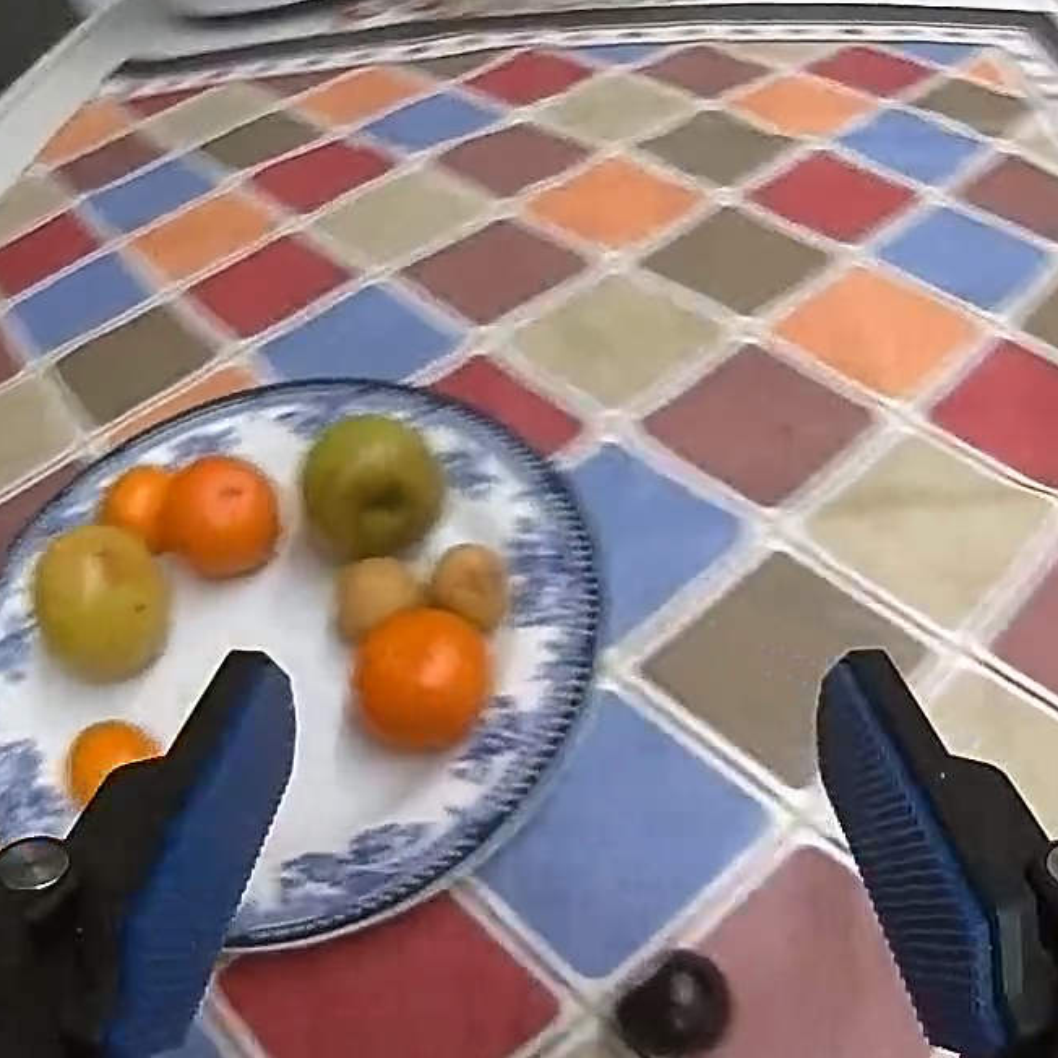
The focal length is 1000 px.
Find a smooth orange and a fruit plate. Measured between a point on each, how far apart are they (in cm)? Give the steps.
Smooth orange: at (419, 674), depth ≈ 25.9 cm
Fruit plate: at (374, 828), depth ≈ 24.9 cm
Offset in the image plane ≈ 4.4 cm
Depth offset = 25.9 − 24.9 = 1.0 cm
Straight-line distance = √(offset in the image plane² + depth offset²) = √(4.4² + 1.0²) = 4.5 cm
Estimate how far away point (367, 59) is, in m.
0.67
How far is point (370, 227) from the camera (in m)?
0.49
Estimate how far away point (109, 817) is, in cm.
8.2
